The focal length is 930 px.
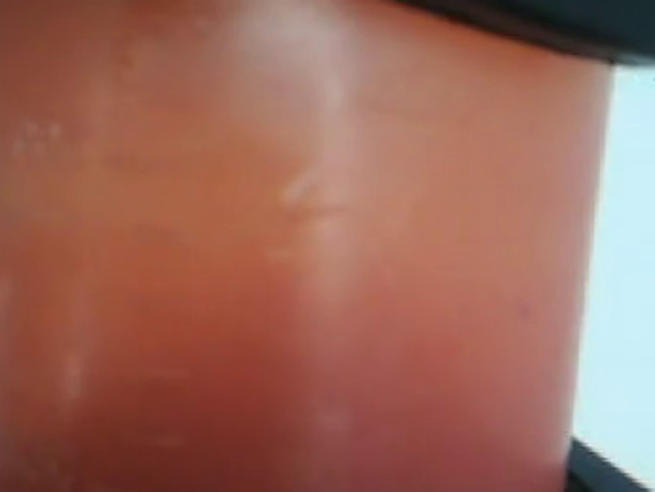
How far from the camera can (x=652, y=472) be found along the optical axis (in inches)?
12.34

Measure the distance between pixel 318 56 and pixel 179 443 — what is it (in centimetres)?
3.1

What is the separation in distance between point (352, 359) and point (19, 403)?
2.7cm

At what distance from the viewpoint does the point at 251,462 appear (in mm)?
71

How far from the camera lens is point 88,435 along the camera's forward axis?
7.2cm

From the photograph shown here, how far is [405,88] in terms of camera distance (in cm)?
7.2

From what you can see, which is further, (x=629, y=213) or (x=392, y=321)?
(x=629, y=213)

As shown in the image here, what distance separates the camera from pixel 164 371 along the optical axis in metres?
0.07

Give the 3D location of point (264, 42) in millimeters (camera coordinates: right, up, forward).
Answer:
(-5, 15, 67)

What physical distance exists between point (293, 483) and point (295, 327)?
0.041 ft

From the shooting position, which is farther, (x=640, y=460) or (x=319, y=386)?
(x=640, y=460)

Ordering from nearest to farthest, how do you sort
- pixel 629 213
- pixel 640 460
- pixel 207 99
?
1. pixel 207 99
2. pixel 640 460
3. pixel 629 213

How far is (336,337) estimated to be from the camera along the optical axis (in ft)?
0.24

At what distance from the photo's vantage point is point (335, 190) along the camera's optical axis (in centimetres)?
7.0

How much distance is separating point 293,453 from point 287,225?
0.02m

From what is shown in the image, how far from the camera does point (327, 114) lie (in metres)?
0.07

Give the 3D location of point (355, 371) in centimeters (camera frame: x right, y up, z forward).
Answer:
(0.2, -1.0, 7.3)

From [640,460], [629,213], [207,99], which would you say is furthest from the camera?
[629,213]

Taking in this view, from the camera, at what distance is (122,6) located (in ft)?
0.22

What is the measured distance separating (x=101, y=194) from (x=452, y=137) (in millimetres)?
28

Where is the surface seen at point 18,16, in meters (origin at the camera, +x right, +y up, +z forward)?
(-0.024, 0.018, 0.072)

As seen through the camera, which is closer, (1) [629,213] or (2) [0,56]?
(2) [0,56]
